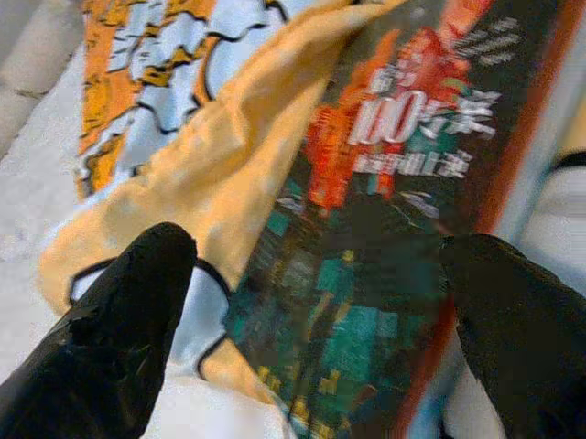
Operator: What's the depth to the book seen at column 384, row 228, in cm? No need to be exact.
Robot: approximately 14 cm
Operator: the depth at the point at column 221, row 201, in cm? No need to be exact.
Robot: approximately 24 cm
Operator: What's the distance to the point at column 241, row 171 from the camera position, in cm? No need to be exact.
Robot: approximately 24 cm
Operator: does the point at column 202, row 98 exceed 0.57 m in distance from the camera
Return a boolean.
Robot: false
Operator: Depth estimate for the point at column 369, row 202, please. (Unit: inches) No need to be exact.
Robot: approximately 6 in
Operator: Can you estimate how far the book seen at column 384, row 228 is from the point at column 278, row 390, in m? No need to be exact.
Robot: approximately 0.08 m
